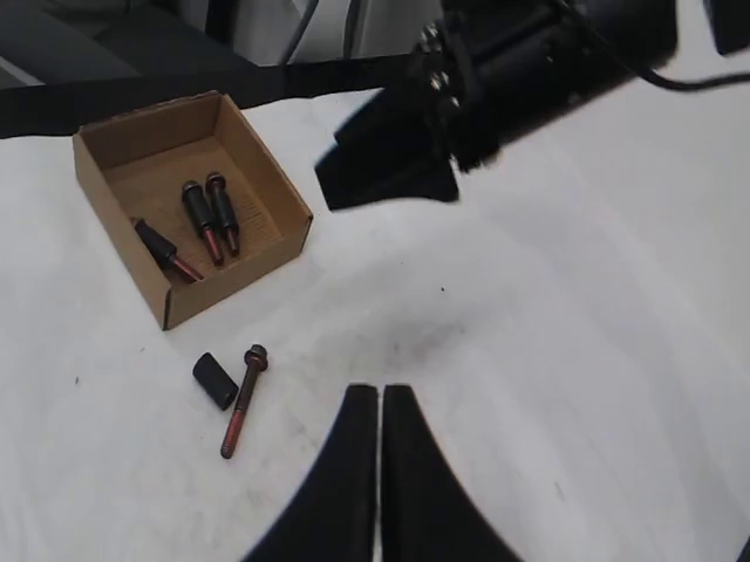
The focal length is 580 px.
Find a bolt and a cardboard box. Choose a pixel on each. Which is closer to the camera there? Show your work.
Bolt: pixel (256, 357), depth ≈ 39.6 cm
Cardboard box: pixel (136, 157), depth ≈ 46.7 cm
Compare the depths: 39.6 < 46.7
Closer: bolt
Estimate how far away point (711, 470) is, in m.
0.477
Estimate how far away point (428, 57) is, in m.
0.242
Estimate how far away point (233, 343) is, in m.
0.413
